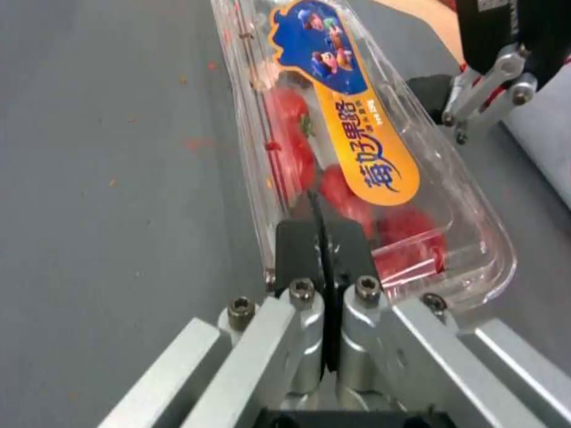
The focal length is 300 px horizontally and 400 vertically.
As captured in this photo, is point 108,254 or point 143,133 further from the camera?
point 143,133

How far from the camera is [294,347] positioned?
81mm

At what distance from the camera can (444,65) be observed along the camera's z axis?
13.45 inches

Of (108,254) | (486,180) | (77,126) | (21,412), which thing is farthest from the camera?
(486,180)

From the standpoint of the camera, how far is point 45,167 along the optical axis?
127 millimetres

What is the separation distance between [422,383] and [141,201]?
12.0cm

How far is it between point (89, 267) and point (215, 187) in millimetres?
60

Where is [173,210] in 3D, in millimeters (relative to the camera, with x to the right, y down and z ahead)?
(-51, -1, 137)

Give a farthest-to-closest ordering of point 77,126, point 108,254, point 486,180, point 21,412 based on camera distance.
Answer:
point 486,180, point 77,126, point 108,254, point 21,412

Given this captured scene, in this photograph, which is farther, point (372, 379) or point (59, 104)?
point (59, 104)

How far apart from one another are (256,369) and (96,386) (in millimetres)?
64

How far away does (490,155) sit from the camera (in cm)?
26.3

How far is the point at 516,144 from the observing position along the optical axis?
0.29 meters

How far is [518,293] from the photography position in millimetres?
183

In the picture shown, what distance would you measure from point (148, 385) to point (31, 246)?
0.260 feet

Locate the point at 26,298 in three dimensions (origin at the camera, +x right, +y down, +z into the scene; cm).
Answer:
(-8.8, 2.1, 10.1)

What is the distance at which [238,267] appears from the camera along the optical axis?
0.13 m

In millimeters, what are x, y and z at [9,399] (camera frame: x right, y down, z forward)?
(-81, 41, 88)

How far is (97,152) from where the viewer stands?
139 mm

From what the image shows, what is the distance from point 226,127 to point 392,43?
0.763ft

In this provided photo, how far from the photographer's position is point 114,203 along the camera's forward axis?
0.13 m

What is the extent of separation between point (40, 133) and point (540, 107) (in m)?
0.36

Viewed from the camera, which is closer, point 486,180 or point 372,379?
point 372,379
